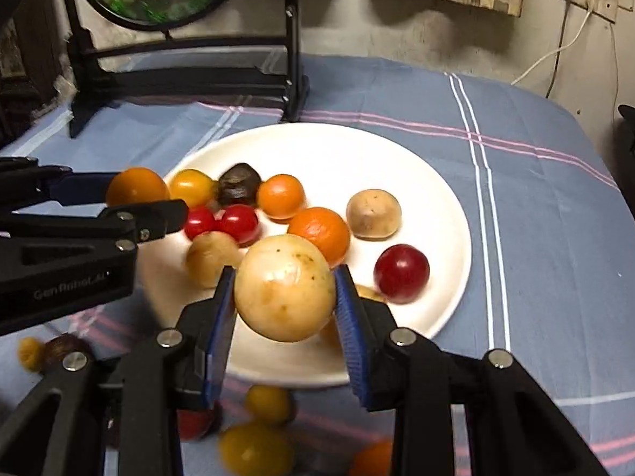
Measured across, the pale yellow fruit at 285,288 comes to 32 millimeters.
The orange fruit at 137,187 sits 156 millimeters from the camera.
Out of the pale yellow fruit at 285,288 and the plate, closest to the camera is the pale yellow fruit.
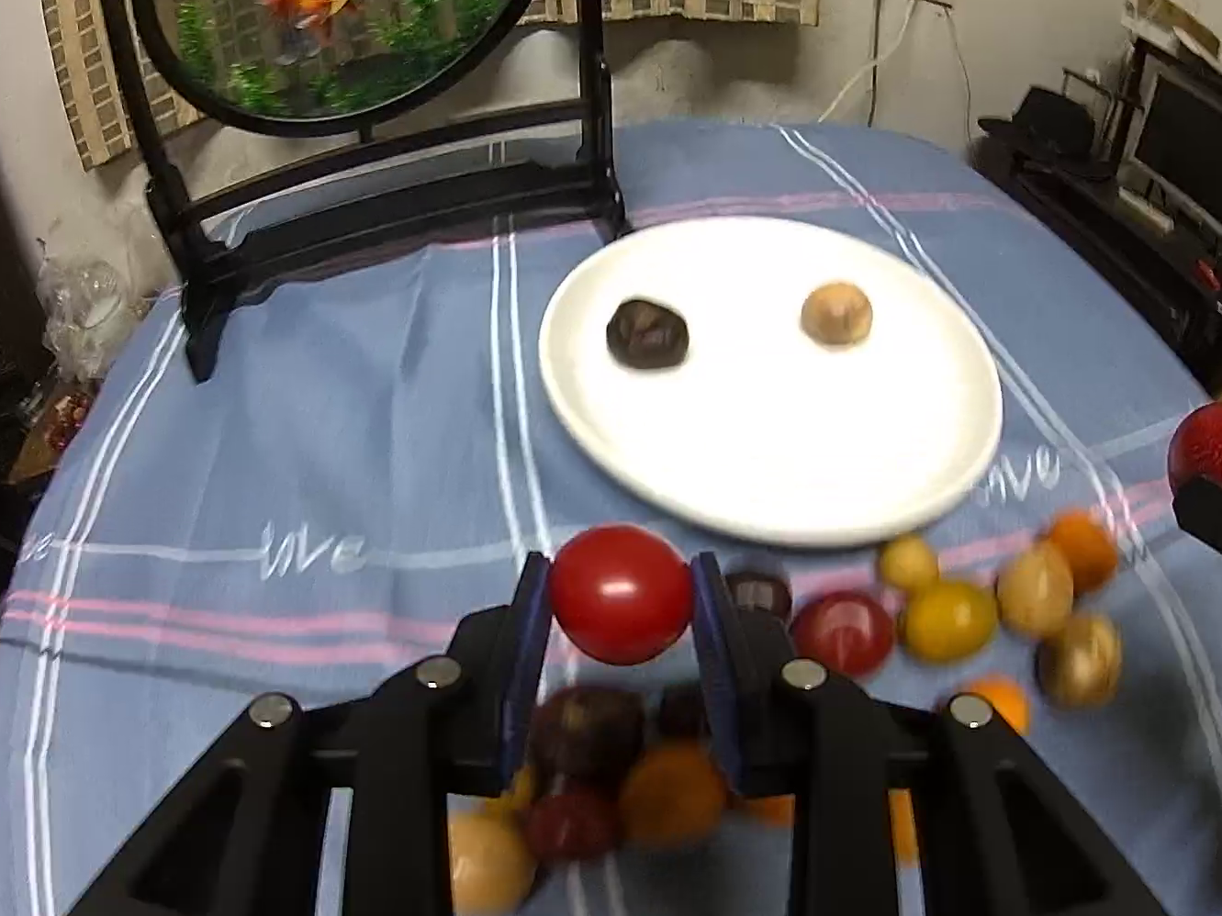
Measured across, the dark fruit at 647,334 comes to 44 millimeters.
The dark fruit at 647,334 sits 299 millimeters from the camera.
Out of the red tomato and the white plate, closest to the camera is the red tomato.
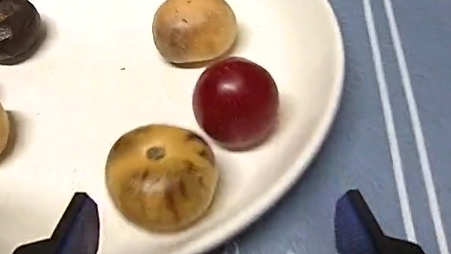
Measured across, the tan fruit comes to 44 millimeters.
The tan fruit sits 166 millimeters from the camera.
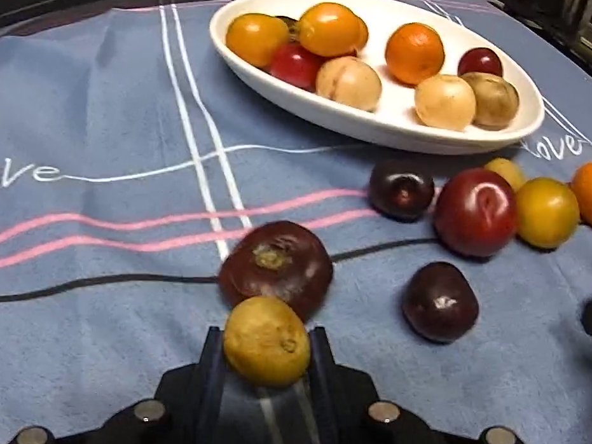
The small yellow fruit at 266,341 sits 107 millimeters from the camera.
